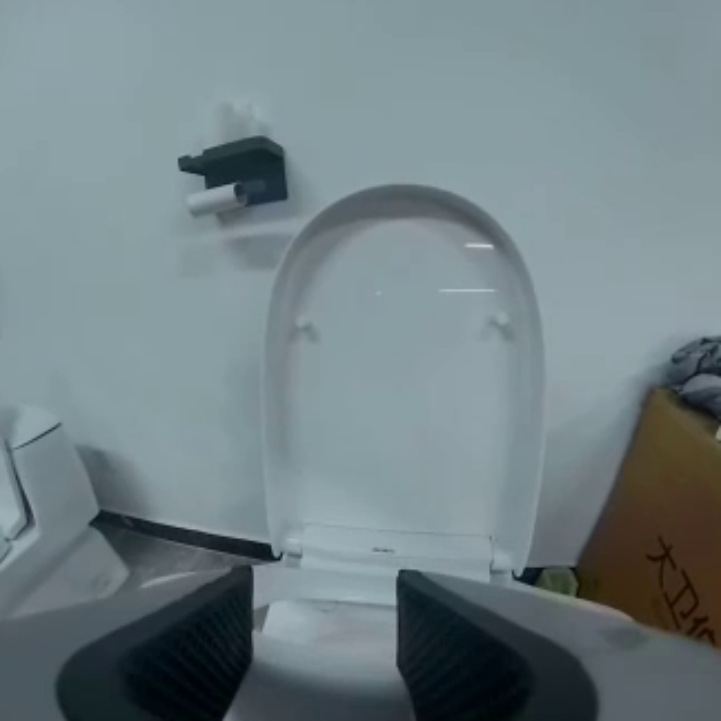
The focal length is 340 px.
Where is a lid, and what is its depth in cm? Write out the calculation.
Pixel: (401, 379)
Edge pixels: (263, 374), (541, 374)
Size in the image = 541 - 263 = 278 px
True size ~ 37.1 cm
Distance = focal length * true size / size in the image = 340 * 37.1 / 278 = 45.4 cm
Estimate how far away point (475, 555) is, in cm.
47.6
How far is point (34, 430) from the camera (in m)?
0.728
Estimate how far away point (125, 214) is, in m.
0.660
